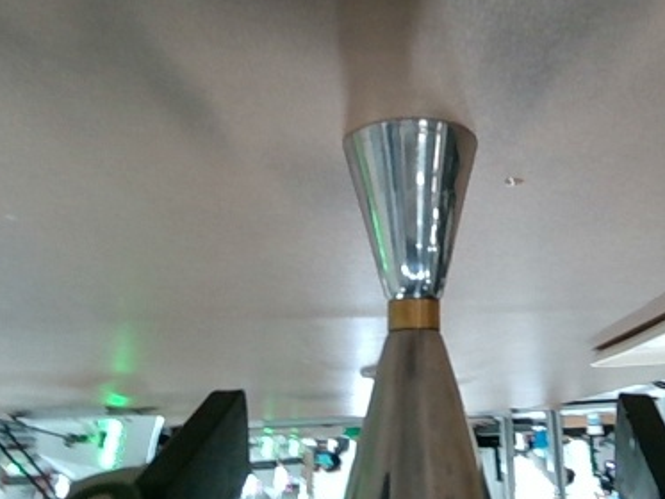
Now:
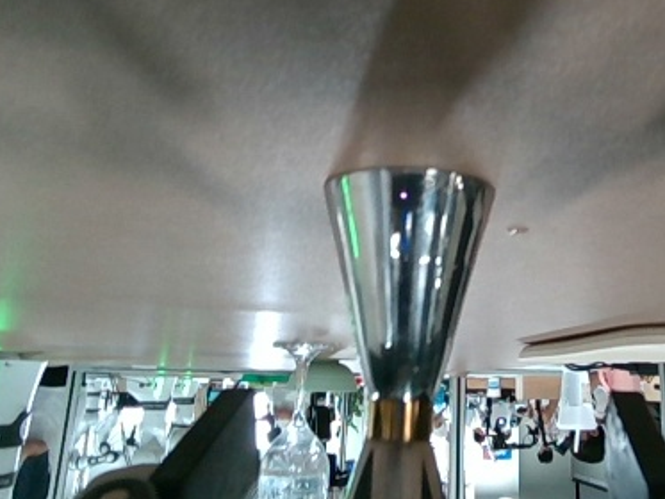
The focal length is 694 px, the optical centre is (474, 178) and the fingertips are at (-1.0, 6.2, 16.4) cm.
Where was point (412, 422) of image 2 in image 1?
[422, 316]
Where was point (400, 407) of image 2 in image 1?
[411, 302]
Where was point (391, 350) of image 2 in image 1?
[405, 267]
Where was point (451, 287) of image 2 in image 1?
[445, 211]
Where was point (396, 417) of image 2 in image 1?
[408, 311]
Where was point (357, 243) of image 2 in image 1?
[369, 186]
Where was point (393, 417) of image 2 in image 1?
[405, 311]
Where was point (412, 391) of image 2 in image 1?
[422, 291]
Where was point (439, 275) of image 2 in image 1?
[433, 193]
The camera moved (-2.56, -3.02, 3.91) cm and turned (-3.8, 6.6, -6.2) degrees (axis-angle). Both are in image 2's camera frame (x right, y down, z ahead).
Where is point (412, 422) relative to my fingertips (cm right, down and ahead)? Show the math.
In image 1: (422, 316)
Lens distortion: small
With the camera's turn undone = (422, 316) rotated by (3.8, -6.6, 6.2) degrees = (329, 260)
Parallax in y = 260 - 422 = -162 px
Pixels from centre = 260 - 178 = 82 px
Depth = (focal length · move down - pixels from centre · move ahead) / parallax = (694 · (-3.02) - 82 · 3.91) / (-162) = (-2095.88 - 320.62) / (-162) = -2416.5 / (-162) = 14.9 cm
Right of the camera = (x - centre x) · depth / focal length = (412 - 474) · 14.9 / 694 = -1.3 cm
Down from the camera = (y - centre y) · depth / focal length = (422 - 178) · 14.9 / 694 = 5.2 cm
Offset = (right, down, depth) - fingertips = (-1.3, 5.2, 14.9) - (-1.0, 6.2, 16.4) = (-0.3, -1.0, -1.5) cm
Would the fingertips close on that exact spot? maybe
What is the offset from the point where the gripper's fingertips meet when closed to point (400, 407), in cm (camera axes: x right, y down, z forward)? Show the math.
In image 1: (411, 302)
Lens distortion: small
With the camera's turn undone = (411, 302) rotated by (3.8, -6.6, 6.2) degrees = (320, 245)
Parallax in y = 245 - 407 = -162 px
Pixels from centre = 245 - 178 = 67 px
Depth = (focal length · move down - pixels from centre · move ahead) / parallax = (694 · (-3.02) - 67 · 3.91) / (-162) = (-2095.88 - 261.97) / (-162) = -2357.85 / (-162) = 14.6 cm
Right of the camera = (x - centre x) · depth / focal length = (400 - 474) · 14.6 / 694 = -1.6 cm
Down from the camera = (y - centre y) · depth / focal length = (407 - 178) · 14.6 / 694 = 4.8 cm
Offset = (right, down, depth) - fingertips = (-1.6, 4.8, 14.6) - (-1.0, 6.2, 16.4) = (-0.6, -1.4, -1.8) cm
Would the fingertips close on that exact spot? maybe
